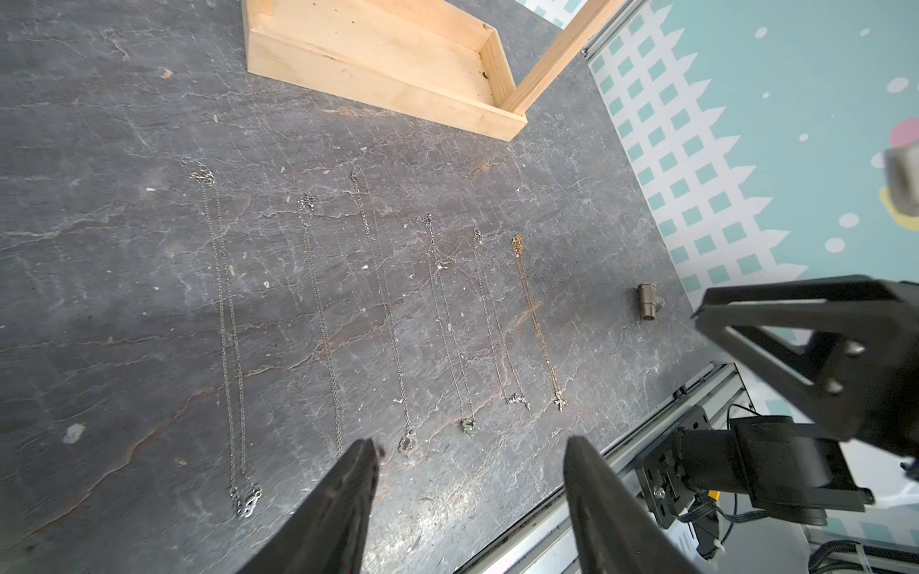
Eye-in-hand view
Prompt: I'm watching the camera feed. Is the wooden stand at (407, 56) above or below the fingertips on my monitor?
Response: above

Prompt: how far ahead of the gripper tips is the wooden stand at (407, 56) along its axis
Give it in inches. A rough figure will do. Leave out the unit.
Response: 15

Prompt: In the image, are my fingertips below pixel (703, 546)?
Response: no

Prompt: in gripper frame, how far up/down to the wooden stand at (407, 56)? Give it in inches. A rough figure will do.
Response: 5 up

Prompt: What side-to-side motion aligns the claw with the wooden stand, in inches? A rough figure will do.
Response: 3 left

